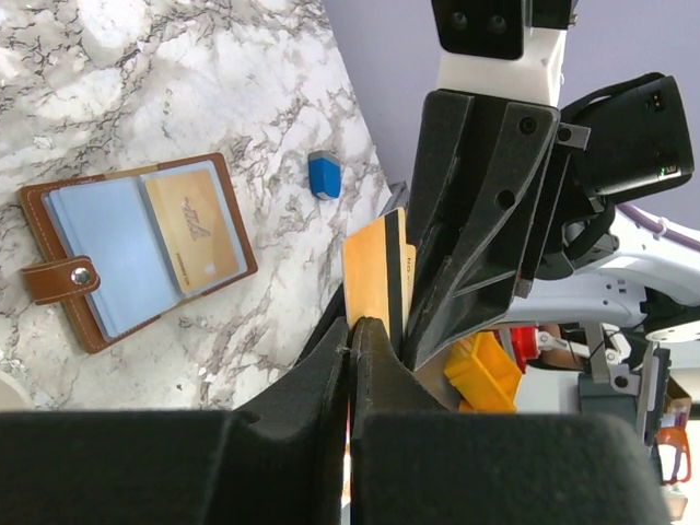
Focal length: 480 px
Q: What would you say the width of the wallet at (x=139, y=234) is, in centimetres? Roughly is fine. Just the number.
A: 10
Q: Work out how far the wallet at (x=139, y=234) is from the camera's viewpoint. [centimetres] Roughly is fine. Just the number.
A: 32
